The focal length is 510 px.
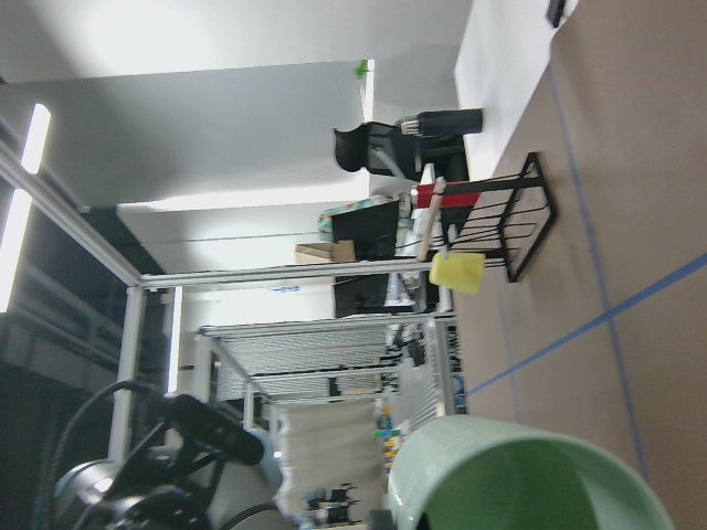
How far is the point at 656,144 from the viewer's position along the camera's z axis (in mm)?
508

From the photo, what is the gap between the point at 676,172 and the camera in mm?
482

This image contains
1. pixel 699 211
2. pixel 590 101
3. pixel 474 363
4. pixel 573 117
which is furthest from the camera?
pixel 474 363

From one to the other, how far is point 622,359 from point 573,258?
15.3cm

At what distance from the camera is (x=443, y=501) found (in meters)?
0.241

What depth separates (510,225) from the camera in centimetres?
88.0

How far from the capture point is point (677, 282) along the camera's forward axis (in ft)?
1.600

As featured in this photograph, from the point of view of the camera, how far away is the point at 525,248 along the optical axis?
2.724ft

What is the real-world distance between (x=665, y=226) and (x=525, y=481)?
1.270ft

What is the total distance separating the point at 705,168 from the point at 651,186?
7.2 cm

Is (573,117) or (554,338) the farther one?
(554,338)

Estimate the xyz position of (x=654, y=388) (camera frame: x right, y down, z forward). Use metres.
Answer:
(0.313, 0.130, 0.529)

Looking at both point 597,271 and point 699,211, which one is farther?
point 597,271

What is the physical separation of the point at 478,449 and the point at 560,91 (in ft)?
2.095

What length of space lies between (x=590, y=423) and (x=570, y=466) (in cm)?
52.3

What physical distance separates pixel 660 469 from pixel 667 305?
0.174 m

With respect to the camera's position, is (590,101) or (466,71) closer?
(590,101)

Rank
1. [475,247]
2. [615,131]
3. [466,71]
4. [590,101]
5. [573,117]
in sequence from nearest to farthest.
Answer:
[615,131]
[590,101]
[573,117]
[475,247]
[466,71]

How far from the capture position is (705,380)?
0.458 m

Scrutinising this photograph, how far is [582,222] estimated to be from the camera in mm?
655

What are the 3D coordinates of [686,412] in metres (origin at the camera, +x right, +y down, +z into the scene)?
(0.317, 0.142, 0.484)

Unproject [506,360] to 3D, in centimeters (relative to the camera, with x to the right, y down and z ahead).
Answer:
(28.2, 18.0, 94.2)

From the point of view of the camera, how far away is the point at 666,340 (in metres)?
0.508
